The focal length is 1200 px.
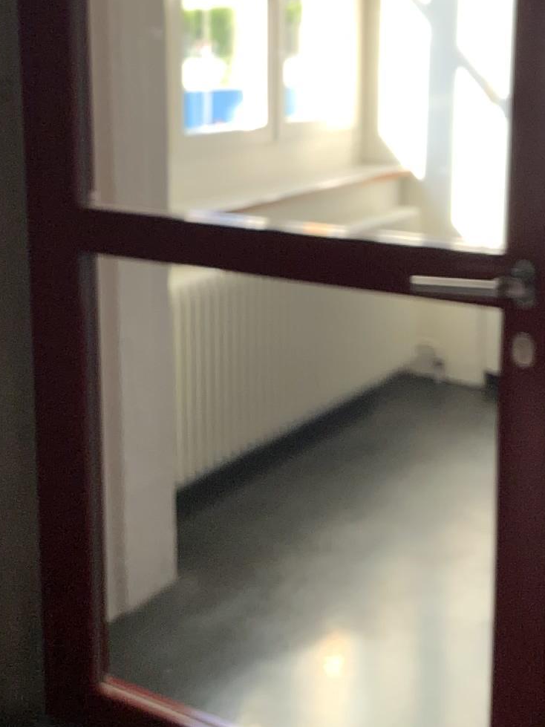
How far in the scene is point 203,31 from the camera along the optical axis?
3939mm

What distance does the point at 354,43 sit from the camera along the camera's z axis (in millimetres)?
4784

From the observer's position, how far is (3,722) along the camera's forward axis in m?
2.58

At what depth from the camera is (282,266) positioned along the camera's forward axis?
79.3 inches

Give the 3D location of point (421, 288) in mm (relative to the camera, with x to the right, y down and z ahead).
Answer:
(234, -119, 1899)

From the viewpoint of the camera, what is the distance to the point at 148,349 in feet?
9.63

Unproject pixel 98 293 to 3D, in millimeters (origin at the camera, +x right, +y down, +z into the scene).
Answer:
(-388, -156, 2670)

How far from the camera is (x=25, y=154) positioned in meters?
2.28

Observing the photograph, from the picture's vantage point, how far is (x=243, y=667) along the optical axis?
280 centimetres

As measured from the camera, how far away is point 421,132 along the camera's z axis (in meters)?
4.75

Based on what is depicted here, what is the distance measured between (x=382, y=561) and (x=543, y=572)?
1.48 m

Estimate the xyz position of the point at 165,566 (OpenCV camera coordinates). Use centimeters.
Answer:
(-28, 53, 321)

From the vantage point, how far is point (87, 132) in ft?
7.47
